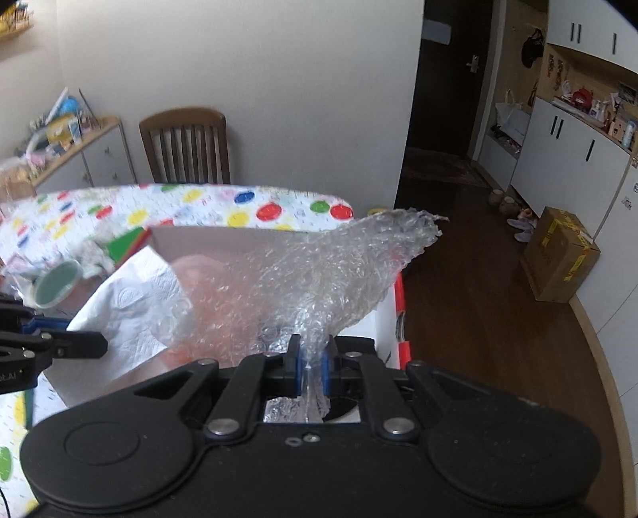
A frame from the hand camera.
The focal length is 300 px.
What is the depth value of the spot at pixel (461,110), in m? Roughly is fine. About 2.21 m
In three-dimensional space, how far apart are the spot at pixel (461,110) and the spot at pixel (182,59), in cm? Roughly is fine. About 242 cm
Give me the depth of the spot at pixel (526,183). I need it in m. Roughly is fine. About 1.67 m
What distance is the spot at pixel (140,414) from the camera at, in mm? About 57 mm
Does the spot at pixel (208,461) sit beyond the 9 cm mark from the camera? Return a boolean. False
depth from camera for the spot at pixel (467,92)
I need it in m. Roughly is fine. About 2.08 m
